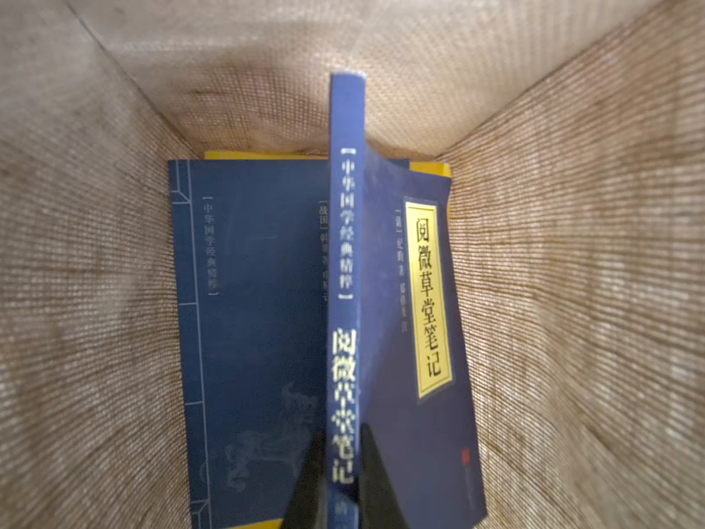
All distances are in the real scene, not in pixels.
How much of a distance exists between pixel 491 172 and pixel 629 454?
107 mm

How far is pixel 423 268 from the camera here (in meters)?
0.139

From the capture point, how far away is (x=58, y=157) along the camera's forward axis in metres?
0.078

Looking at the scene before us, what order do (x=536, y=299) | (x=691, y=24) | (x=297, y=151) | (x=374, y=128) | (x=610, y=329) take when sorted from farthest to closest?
1. (x=297, y=151)
2. (x=374, y=128)
3. (x=536, y=299)
4. (x=610, y=329)
5. (x=691, y=24)

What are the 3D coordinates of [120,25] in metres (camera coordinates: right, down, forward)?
(-0.066, -0.063, 0.082)

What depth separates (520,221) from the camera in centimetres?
12.7

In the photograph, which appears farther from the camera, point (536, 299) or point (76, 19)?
point (536, 299)

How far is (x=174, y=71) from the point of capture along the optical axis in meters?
0.103

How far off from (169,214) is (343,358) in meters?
0.129

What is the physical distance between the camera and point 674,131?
74mm

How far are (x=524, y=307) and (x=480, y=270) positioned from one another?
0.030 meters

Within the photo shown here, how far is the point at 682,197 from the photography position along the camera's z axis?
7.3cm

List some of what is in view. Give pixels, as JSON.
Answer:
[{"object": "navy book", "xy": [410, 411]}]

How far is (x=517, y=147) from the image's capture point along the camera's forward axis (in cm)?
12.4

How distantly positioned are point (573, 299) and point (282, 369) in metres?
0.134

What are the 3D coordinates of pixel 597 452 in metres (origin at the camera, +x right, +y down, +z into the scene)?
(0.080, 0.058, 0.099)

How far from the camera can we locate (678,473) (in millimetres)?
78
